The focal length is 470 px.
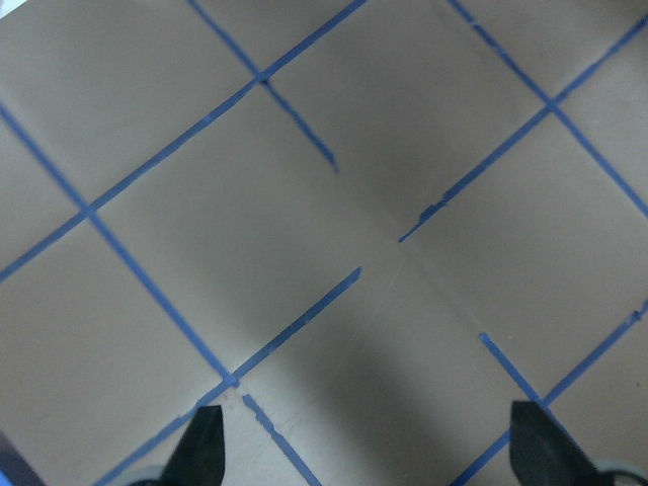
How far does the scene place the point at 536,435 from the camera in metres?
0.128

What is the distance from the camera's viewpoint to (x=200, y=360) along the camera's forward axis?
1.598 ft

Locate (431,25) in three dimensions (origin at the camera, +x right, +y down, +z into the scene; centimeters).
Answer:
(11.4, -23.8, 51.5)

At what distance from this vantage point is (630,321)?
1.669ft

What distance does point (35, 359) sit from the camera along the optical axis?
0.484m

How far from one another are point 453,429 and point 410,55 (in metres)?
0.407

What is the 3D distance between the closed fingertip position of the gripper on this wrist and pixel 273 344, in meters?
0.342

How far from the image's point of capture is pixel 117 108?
49.4cm

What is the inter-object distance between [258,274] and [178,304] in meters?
0.089

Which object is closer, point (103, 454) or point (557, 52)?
point (103, 454)

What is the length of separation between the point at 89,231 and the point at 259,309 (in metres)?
0.195

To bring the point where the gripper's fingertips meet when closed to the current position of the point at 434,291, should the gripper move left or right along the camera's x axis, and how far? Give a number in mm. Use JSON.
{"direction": "right", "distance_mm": 102}

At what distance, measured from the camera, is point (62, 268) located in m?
0.488

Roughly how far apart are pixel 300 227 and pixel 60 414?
0.314 m

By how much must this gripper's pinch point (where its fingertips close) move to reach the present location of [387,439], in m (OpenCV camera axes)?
(0.050, 0.151, 0.334)

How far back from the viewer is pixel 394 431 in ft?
1.625

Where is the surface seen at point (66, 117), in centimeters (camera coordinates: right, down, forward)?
(-27.5, -13.0, 49.0)

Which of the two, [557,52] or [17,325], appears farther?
[557,52]

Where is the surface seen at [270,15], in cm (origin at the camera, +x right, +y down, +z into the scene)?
(-6.2, -24.5, 50.6)

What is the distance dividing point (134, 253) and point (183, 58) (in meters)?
0.215

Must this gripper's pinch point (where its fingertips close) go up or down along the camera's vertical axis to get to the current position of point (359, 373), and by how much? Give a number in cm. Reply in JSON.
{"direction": "down", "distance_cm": 8.1}

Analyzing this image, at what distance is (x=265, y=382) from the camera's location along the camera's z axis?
0.491 metres

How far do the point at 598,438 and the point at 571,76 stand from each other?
0.397 meters

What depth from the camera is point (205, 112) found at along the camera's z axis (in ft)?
1.631
